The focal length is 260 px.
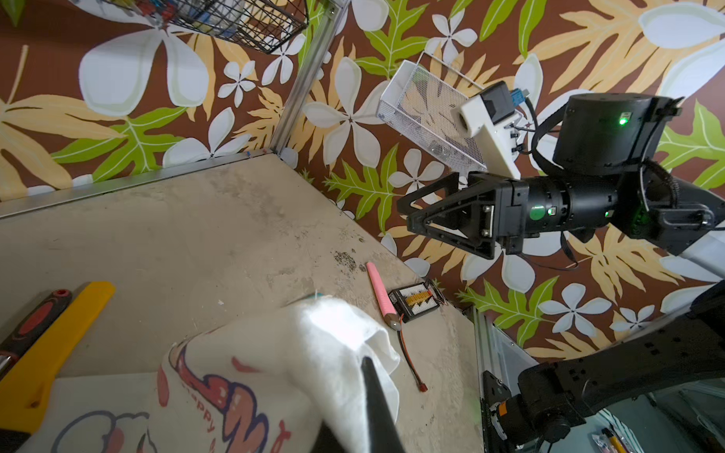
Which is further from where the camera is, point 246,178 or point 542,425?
point 246,178

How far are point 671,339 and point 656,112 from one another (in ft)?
1.07

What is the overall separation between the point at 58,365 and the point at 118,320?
2.28 inches

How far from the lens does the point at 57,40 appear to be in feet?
0.89

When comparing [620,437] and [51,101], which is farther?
[620,437]

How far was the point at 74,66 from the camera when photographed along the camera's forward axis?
0.972 ft

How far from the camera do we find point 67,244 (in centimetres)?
30.8

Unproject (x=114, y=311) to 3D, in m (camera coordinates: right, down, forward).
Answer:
(-0.277, 0.089, 0.291)

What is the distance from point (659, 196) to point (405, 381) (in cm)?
40.0

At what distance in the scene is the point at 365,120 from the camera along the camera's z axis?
2.279 feet

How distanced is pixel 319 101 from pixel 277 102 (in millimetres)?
112

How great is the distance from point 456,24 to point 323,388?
689 mm

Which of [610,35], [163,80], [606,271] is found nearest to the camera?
[163,80]

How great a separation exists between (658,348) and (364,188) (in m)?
0.62

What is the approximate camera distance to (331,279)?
1.705 feet

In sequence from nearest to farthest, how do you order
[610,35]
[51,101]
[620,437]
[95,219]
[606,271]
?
[51,101], [95,219], [610,35], [606,271], [620,437]

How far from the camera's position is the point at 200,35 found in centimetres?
39.7

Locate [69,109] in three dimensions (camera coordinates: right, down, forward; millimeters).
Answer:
(-362, -136, 317)

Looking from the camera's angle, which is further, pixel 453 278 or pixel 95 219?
pixel 453 278

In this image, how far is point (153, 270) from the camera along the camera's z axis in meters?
0.34

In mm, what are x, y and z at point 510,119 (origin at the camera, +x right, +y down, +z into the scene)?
(138, -94, 247)

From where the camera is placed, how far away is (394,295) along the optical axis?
581mm

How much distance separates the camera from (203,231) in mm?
426
